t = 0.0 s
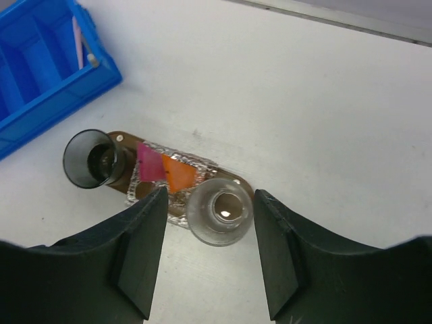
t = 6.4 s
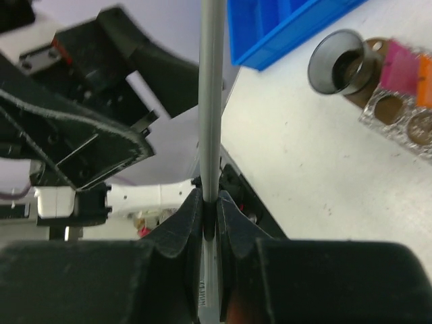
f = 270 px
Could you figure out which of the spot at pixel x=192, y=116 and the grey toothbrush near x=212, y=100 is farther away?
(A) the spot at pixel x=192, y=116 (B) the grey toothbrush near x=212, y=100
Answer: (A) the spot at pixel x=192, y=116
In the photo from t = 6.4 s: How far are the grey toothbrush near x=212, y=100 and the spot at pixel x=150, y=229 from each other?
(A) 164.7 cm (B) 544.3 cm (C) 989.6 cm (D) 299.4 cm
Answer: (D) 299.4 cm
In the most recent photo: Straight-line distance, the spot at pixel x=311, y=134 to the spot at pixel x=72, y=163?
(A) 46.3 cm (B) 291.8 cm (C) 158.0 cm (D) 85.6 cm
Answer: (A) 46.3 cm
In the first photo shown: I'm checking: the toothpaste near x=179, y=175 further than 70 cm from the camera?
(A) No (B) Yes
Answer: (A) No
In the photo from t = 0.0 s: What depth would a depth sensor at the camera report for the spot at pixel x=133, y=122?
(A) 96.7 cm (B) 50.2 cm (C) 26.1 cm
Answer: (B) 50.2 cm
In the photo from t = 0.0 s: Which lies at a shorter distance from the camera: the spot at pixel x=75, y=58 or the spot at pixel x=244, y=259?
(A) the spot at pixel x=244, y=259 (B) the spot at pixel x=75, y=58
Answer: (A) the spot at pixel x=244, y=259
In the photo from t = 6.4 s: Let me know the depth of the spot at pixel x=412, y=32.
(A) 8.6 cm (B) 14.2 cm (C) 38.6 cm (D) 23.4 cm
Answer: (C) 38.6 cm
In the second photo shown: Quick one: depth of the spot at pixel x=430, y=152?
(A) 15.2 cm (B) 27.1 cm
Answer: (B) 27.1 cm
